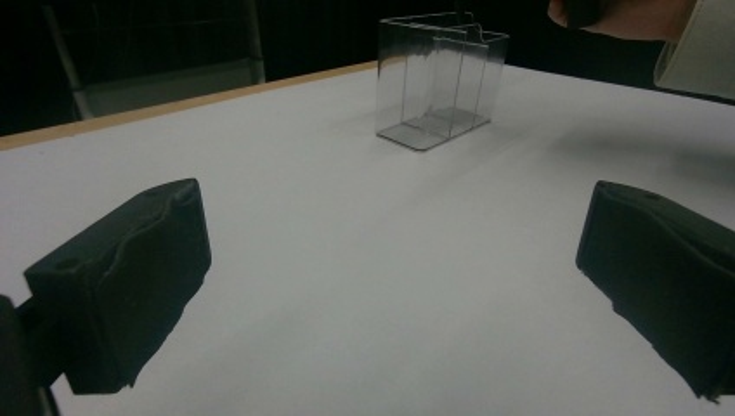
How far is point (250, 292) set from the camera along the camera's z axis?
0.624 ft

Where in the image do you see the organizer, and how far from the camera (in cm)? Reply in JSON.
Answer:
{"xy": [437, 82], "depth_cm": 31.2}

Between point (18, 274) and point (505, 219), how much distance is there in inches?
11.11

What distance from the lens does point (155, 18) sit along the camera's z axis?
1574mm

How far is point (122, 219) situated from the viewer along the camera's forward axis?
0.224ft

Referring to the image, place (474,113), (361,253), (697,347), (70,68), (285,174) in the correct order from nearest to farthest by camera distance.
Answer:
1. (697,347)
2. (361,253)
3. (285,174)
4. (474,113)
5. (70,68)

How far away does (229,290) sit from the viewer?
19.1 centimetres

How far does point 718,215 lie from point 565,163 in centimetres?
10.8

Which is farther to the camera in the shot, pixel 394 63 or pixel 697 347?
pixel 394 63

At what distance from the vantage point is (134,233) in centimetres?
6.4

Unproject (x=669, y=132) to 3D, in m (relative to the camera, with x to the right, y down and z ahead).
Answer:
(0.326, -0.082, 0.402)

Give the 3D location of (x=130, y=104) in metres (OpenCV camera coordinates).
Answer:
(-0.976, -0.427, 1.539)

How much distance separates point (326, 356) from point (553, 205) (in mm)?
198

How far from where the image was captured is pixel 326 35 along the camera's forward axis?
2062mm

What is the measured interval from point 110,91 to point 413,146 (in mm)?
1598

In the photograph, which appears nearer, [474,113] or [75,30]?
[474,113]

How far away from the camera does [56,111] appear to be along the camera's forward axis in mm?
1449

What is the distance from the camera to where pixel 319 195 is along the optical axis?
274mm
